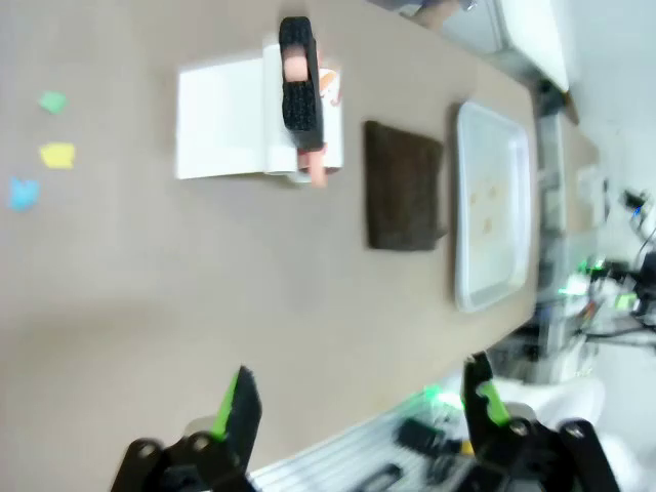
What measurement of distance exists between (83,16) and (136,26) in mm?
55

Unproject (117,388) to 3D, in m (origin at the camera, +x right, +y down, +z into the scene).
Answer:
(-0.193, 0.126, 0.287)

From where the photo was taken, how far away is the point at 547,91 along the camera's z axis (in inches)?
108.16

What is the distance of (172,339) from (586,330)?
2.58 metres

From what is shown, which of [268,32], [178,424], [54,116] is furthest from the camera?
[268,32]

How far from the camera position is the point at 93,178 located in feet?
0.88

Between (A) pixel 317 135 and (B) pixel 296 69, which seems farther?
(A) pixel 317 135

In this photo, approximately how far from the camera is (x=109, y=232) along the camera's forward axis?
11.04 inches

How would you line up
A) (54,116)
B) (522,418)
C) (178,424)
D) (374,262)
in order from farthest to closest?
(374,262) > (178,424) > (54,116) > (522,418)

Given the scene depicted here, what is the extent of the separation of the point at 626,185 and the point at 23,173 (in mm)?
3823

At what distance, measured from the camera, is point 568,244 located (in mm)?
1742

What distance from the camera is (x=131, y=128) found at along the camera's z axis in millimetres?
284

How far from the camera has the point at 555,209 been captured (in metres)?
1.72

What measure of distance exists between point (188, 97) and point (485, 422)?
1.094ft

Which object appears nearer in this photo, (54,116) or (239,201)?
(54,116)

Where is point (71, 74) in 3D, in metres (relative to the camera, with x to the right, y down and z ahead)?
(-0.221, -0.153, 0.240)

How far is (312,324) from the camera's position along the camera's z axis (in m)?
0.43

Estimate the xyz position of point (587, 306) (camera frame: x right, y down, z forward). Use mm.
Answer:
(1524, 325, 1794)

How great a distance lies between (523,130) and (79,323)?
34.15 inches

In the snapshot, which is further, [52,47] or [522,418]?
[52,47]

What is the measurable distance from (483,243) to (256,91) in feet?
1.77

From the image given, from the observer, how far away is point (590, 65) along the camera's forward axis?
2.64 metres

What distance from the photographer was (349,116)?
43.8 cm
